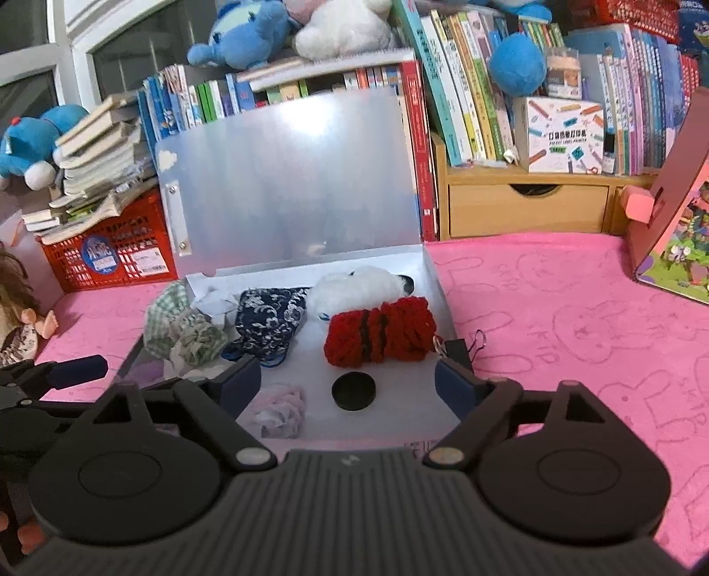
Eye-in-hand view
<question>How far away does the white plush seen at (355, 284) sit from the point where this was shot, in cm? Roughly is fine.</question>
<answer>30 cm</answer>
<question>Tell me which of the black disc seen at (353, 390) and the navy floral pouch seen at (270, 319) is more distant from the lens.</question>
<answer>the navy floral pouch</answer>
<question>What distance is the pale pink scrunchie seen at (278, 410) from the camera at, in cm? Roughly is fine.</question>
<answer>22 cm</answer>
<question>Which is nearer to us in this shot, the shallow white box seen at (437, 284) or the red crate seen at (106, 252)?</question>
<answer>the shallow white box</answer>
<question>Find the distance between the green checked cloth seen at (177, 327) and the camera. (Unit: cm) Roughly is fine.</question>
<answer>28 cm</answer>
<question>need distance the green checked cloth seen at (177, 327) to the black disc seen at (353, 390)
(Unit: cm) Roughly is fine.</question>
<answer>18 cm</answer>
